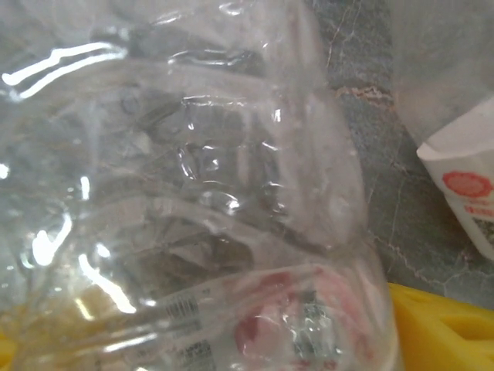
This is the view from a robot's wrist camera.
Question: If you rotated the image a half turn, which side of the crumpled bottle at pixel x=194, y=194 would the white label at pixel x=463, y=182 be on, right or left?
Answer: Left

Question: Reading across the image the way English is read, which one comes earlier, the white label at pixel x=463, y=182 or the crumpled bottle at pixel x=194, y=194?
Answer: The crumpled bottle

